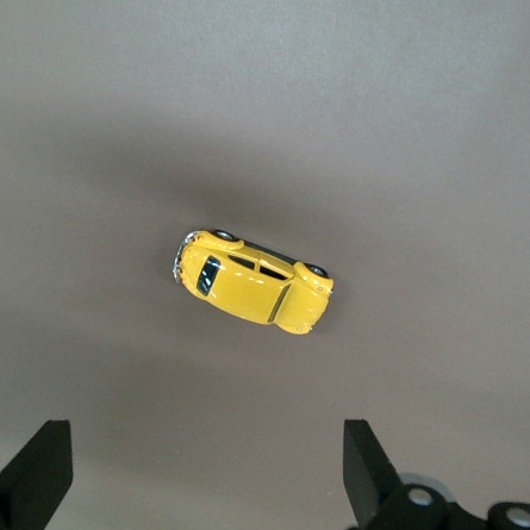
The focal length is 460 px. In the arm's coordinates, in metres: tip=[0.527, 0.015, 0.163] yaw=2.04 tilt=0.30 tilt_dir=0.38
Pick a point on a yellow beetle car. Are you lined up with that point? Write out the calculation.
Yellow beetle car: pixel (260, 285)
Going straight down, the gripper lands at: (226, 275)
Gap right in the picture ≈ 0.021 m
Gap up in the picture ≈ -0.006 m
Picture right, in the arm's axes = (cos(yaw), sin(yaw)) = (cos(2.04), sin(2.04)) = (-0.452, 0.892)
Picture up, in the arm's axes = (-sin(yaw), cos(yaw)) = (-0.892, -0.452)
Move = gap right × picture right + gap up × picture up = 0.021 × (-0.452, 0.892) + (-0.006) × (-0.892, -0.452) = (-0.004, 0.021) m
Target = tip + move = (0.527, 0.015) + (-0.004, 0.021) = (0.523, 0.036) m
Distance to move = √((-0.004)² + 0.021²) = 0.021 m
Lined up (within 0.02 m)? 0.021 ≥ 0.02, so no
